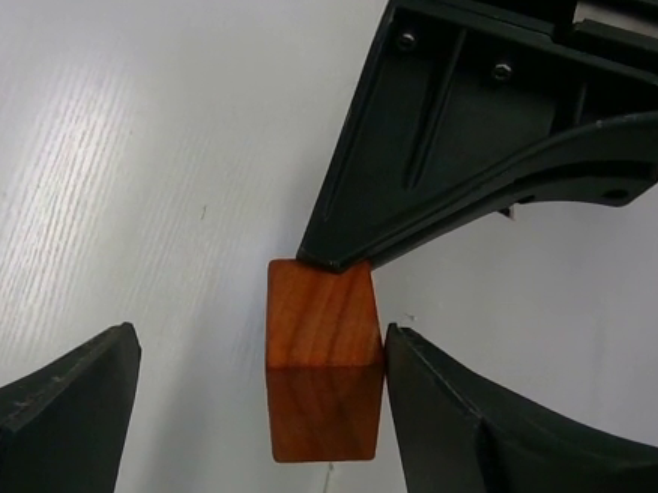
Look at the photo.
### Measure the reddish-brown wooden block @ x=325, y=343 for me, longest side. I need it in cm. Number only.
5.2

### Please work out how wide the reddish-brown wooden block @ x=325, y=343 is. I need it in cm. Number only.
2.9

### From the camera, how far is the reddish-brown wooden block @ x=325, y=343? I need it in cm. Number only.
14.8

